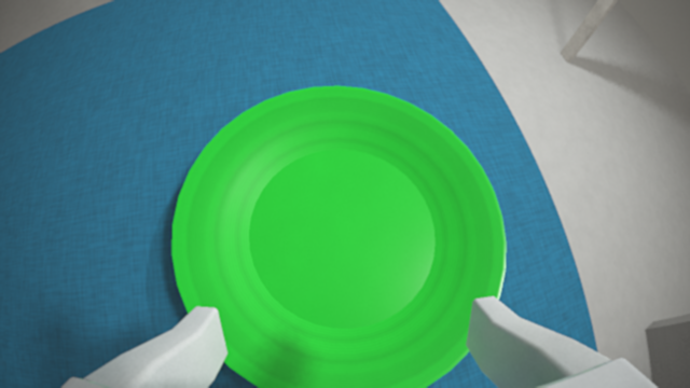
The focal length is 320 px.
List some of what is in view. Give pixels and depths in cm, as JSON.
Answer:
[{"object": "plate", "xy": [339, 240], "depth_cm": 21.2}]

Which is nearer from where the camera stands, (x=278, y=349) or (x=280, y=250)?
(x=278, y=349)

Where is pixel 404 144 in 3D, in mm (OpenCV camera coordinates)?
(47, -38, 242)

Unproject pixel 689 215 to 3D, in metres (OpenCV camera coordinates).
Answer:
(2.269, 0.138, 1.186)

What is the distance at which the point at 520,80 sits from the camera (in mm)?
1329

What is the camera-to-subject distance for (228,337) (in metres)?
0.164

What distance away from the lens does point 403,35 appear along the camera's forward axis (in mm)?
317

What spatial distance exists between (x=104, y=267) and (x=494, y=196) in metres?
0.298

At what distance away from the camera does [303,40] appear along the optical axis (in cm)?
29.5

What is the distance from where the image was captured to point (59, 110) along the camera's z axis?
234mm

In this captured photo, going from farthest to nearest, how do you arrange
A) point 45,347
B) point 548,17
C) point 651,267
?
point 548,17
point 651,267
point 45,347

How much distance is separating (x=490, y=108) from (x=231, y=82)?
9.85 inches

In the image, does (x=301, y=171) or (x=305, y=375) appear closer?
(x=305, y=375)

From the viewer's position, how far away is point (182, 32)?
0.289 m

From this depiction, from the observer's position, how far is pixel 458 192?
227 mm

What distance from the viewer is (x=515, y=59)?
55.04 inches

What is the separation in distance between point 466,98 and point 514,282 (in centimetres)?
17.8

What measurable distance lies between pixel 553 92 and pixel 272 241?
1.701m
